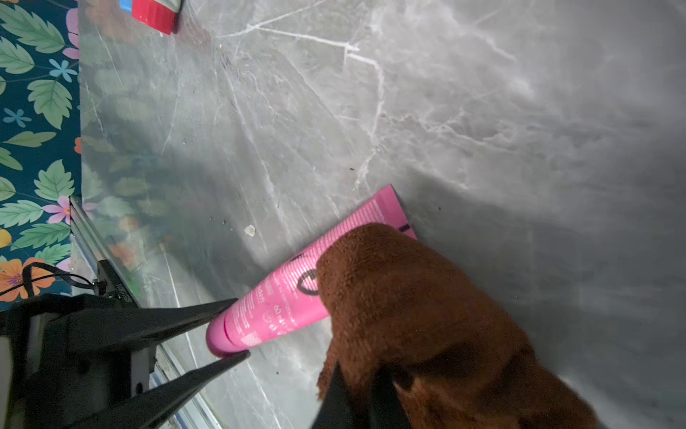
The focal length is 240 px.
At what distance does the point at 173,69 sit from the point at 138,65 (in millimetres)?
89

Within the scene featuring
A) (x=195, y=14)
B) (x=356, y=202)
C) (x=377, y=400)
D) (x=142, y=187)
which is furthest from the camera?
(x=142, y=187)

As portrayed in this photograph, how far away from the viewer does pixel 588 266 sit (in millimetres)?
87

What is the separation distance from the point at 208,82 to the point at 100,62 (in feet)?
0.98

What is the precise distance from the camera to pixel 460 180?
0.11 metres

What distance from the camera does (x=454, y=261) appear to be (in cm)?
11.1

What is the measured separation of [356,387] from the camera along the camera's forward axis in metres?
0.07

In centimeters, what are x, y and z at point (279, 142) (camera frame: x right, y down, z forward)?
(-5.0, -4.3, 16.5)

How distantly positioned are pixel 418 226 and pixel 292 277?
0.08m

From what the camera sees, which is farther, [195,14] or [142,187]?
[142,187]

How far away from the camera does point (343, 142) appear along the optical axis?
0.14 meters

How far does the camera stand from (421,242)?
11.8 cm

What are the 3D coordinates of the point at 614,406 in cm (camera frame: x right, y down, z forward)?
(9.4, 6.7, 8.6)

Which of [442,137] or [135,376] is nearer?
[442,137]

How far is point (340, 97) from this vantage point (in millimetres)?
136

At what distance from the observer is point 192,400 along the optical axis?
0.27 metres

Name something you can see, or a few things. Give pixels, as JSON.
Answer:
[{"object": "brown cloth", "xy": [408, 305]}]
